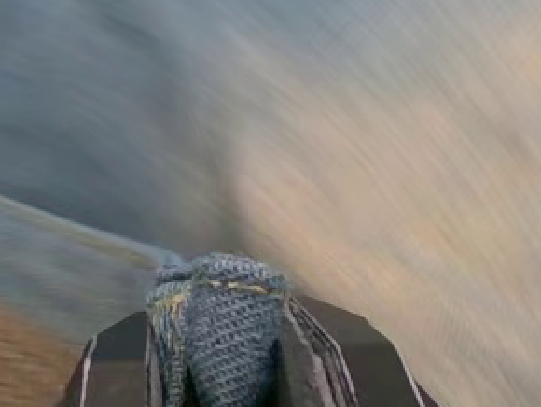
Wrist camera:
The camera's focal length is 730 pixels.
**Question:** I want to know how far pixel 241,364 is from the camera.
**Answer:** 8.1 cm

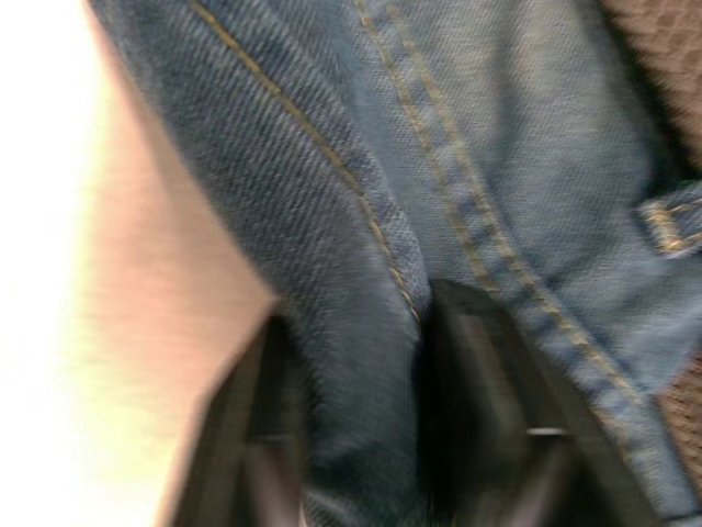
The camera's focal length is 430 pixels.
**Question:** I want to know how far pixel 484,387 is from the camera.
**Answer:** 6.1 cm

